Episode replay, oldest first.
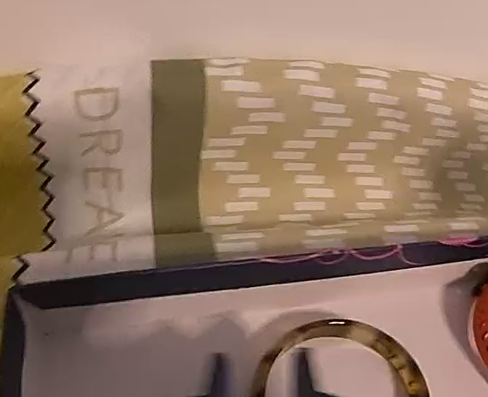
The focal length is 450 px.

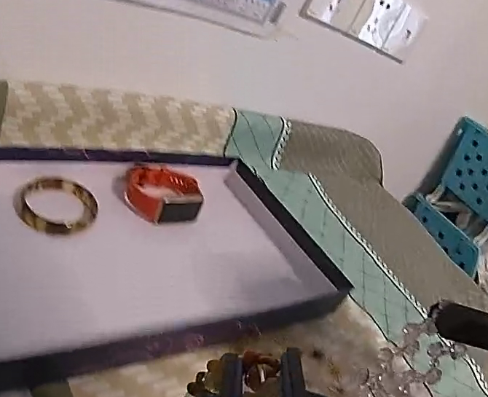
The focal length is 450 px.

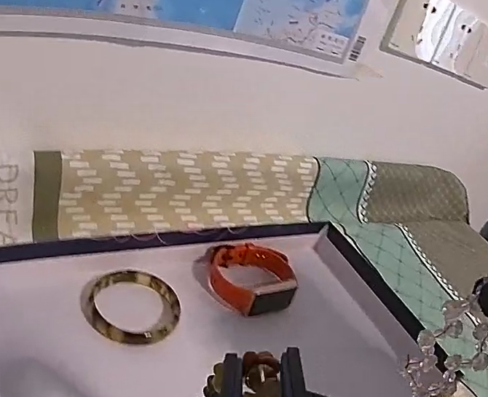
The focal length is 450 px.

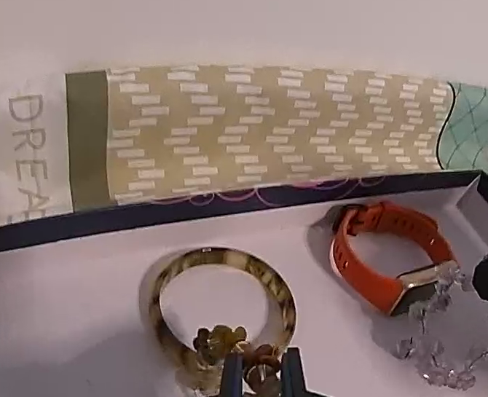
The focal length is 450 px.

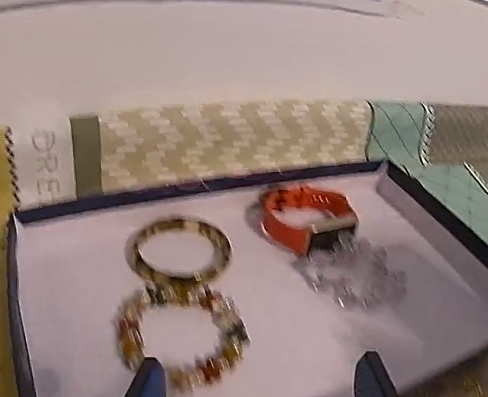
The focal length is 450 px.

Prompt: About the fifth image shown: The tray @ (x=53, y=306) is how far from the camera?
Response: The camera is 0.23m from the tray @ (x=53, y=306).

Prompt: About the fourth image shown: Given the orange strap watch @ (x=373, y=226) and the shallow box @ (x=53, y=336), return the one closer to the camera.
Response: The nearer one is the shallow box.

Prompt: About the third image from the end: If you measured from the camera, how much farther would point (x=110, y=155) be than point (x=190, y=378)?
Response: Point (x=110, y=155) is farther by 0.11m.

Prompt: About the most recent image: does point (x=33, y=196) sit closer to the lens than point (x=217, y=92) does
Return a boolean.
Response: true

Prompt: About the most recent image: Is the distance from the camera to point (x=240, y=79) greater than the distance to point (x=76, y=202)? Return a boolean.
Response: true

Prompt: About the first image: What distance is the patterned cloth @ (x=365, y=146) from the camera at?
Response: Around 0.22m.

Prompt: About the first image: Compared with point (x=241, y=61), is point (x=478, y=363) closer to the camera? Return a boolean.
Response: true

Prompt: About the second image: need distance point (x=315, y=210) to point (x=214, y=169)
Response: Estimated: 0.14m.

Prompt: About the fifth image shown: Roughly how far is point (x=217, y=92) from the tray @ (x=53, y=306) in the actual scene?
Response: Around 0.24m, point to point.

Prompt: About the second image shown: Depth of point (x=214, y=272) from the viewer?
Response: That's 0.34m.

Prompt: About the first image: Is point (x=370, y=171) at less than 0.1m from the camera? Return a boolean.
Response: false

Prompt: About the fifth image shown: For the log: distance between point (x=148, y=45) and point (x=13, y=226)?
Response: roughly 0.18m

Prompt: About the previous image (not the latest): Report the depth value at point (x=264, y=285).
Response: About 0.20m.

